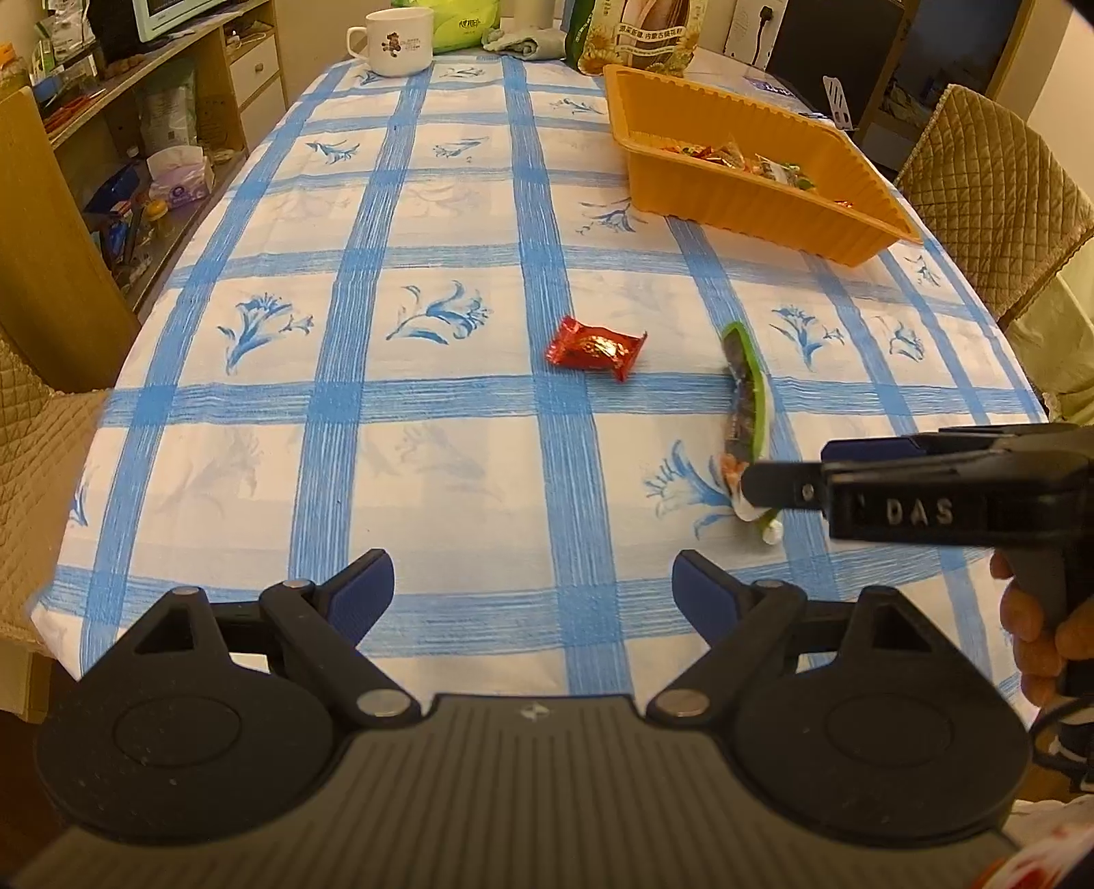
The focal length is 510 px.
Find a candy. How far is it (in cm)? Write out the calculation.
Position in the image: (595, 347)
Edge pixels: (553, 339), (637, 358)
Span in the image = sqrt((637 - 553)^2 + (358 - 339)^2) = 86 px
Physical span ≈ 4.6 cm
Depth = focal length * physical span / span in the image = 510 * 4.6 / 86 = 27.3 cm
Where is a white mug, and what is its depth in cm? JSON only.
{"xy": [393, 45], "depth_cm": 45.8}
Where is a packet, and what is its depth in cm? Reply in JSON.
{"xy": [744, 409], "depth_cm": 24.1}
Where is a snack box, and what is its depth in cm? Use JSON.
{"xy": [729, 196], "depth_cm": 32.9}
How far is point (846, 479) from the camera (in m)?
0.14
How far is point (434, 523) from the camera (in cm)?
22.1
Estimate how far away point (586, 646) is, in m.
0.20
